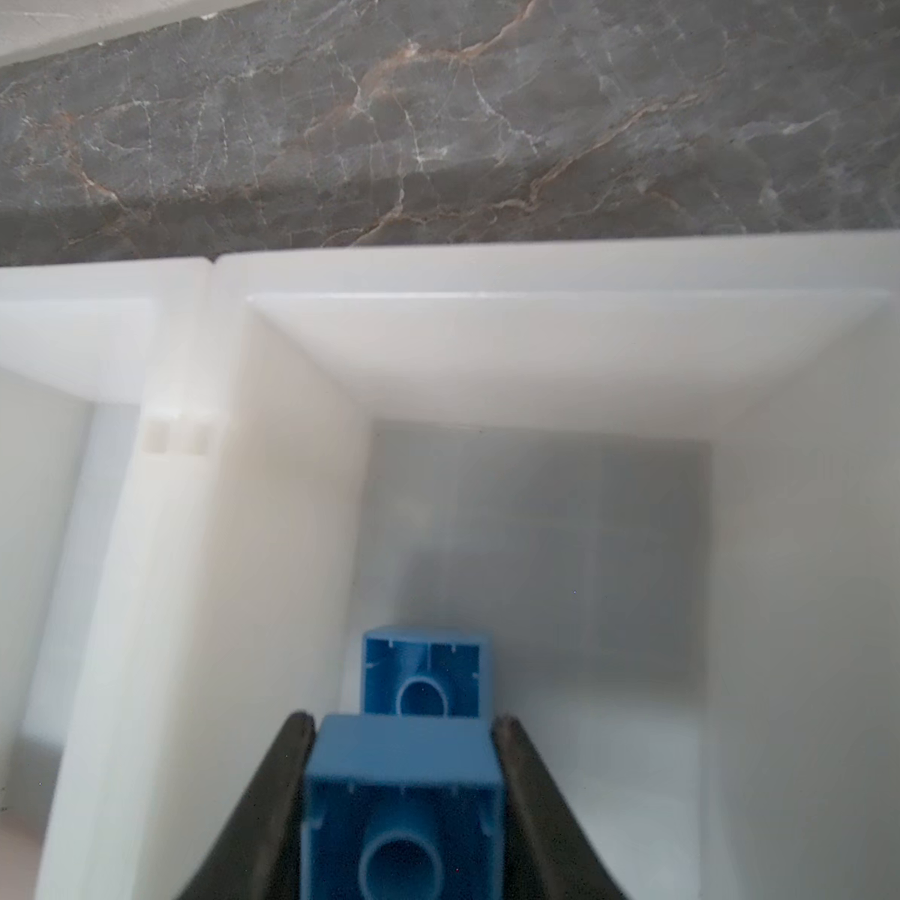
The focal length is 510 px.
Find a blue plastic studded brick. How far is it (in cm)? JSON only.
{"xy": [400, 835], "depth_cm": 7.0}
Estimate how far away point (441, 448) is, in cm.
15.8
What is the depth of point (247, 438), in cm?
9.7
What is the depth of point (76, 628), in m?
0.18
